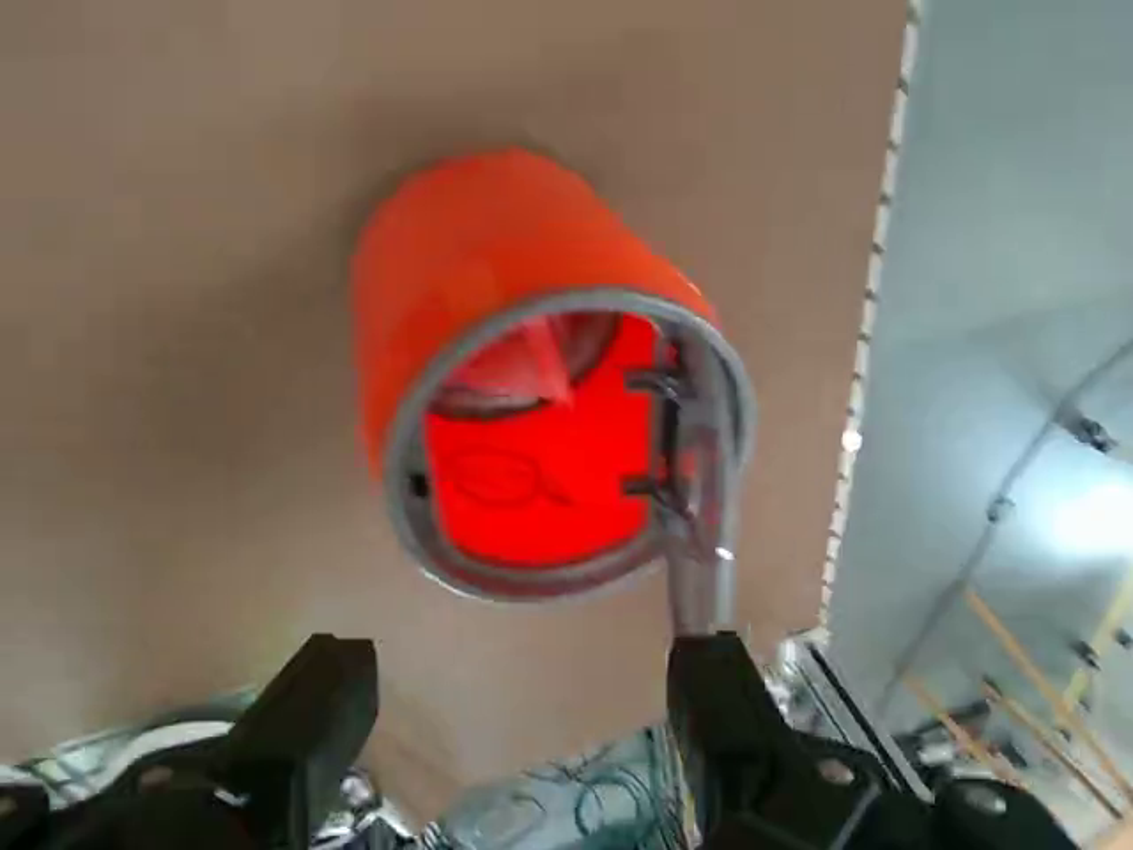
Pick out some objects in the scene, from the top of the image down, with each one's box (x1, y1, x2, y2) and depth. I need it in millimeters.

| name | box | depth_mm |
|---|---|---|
| orange cylindrical container | [352, 149, 742, 595] | 289 |
| wooden stick | [965, 588, 1133, 802] | 2365 |
| wooden stick | [981, 682, 1122, 820] | 2696 |

